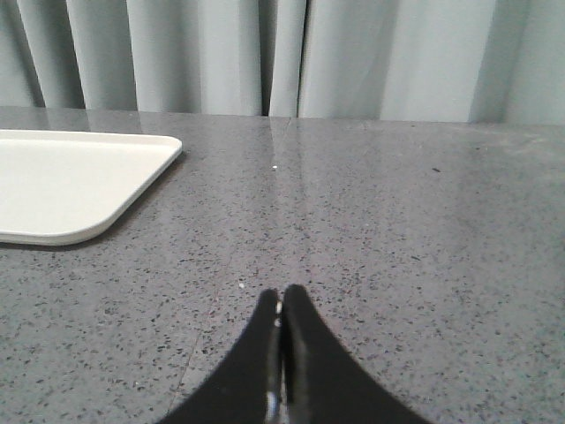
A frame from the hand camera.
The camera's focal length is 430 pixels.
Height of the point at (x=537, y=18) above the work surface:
12.8 centimetres
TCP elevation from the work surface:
8.0 centimetres
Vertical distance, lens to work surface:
15.9 centimetres
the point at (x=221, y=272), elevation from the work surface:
0.0 centimetres
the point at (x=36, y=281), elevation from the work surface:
0.0 centimetres
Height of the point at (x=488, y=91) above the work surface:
3.7 centimetres
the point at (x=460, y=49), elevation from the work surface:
9.1 centimetres
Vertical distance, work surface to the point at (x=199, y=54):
7.8 centimetres
